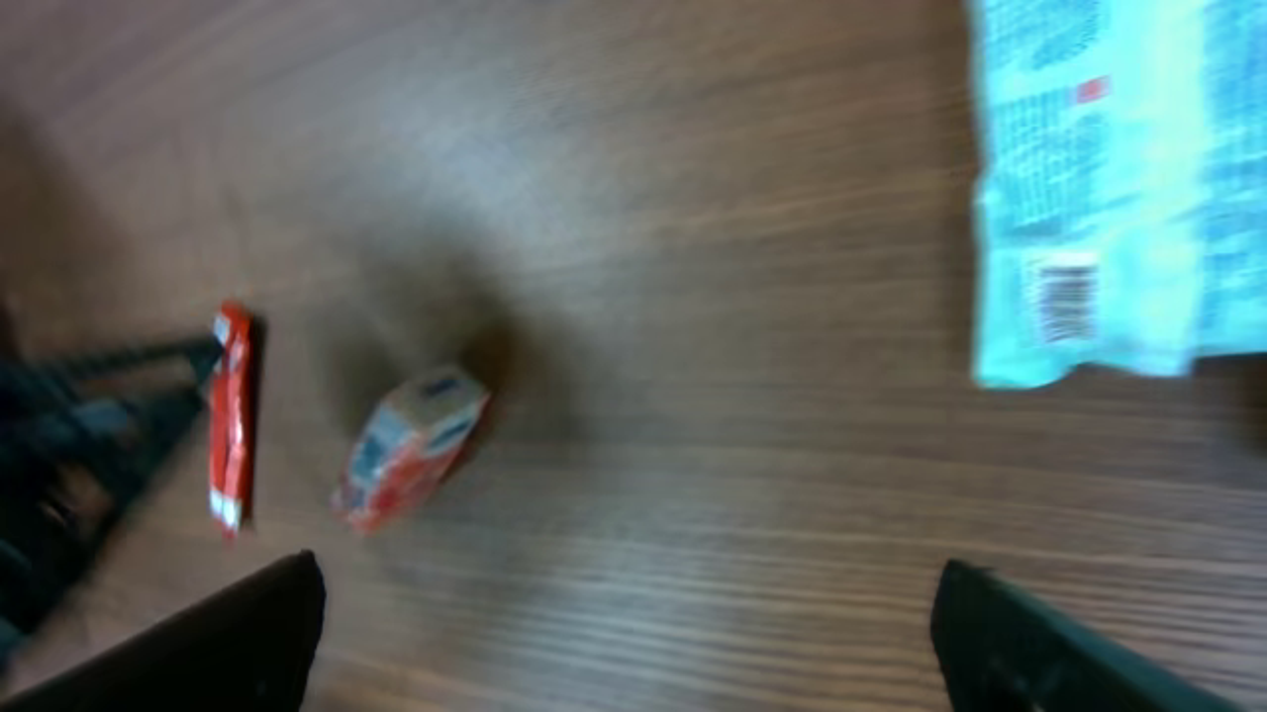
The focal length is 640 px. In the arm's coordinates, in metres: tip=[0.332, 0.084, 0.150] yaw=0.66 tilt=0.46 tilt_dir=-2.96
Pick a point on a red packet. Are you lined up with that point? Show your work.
Red packet: pixel (234, 327)
Where the gripper would land: (803, 360)
Offset right in the picture ≈ -0.315 m
Offset up in the picture ≈ -0.013 m (as if seen from straight overhead; perspective puts the point's pixel above the landing spot)
Picture right, in the arm's axes = (cos(yaw), sin(yaw)) = (cos(0.66), sin(0.66)) = (0.790, 0.613)
Picture up, in the arm's axes = (-sin(yaw), cos(yaw)) = (-0.613, 0.790)
Move = offset right × picture right + offset up × picture up = -0.315 × (0.790, 0.613) + (-0.013) × (-0.613, 0.790) = (-0.241, -0.203) m
New position = tip + move = (0.332, 0.084) + (-0.241, -0.203) = (0.091, -0.119) m
Length of the move = √((-0.241)² + (-0.203)²) = 0.315 m
Lined up (within 0.02 m)? 0.315 ≥ 0.02, so no
